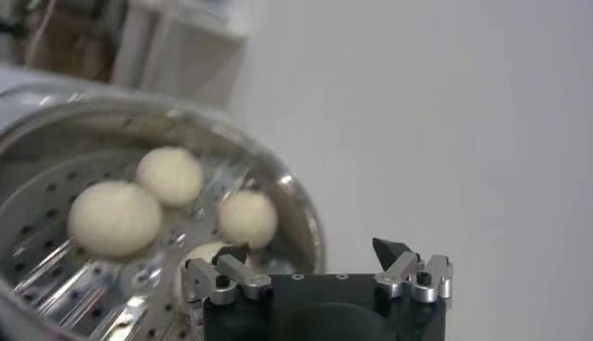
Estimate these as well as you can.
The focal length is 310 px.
Of the spot at pixel (x=384, y=155) and the spot at pixel (x=396, y=298), the camera is farther from the spot at pixel (x=384, y=155).
Depth-wise, of the spot at pixel (x=390, y=94) and the spot at pixel (x=137, y=132), the nearer is the spot at pixel (x=137, y=132).
Looking at the spot at pixel (x=519, y=197) and the spot at pixel (x=231, y=294), the camera sits closer to the spot at pixel (x=231, y=294).
The camera sees the spot at pixel (x=125, y=300) at a depth of 25.8 centimeters.
